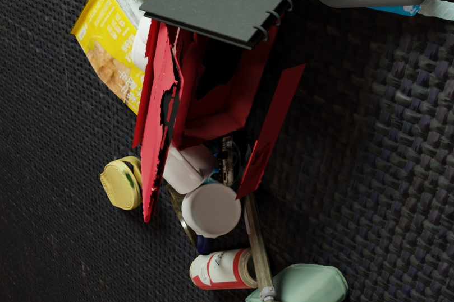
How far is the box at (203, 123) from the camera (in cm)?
63.7
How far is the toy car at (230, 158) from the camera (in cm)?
78.3
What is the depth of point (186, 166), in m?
0.738
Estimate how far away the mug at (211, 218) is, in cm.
80.4
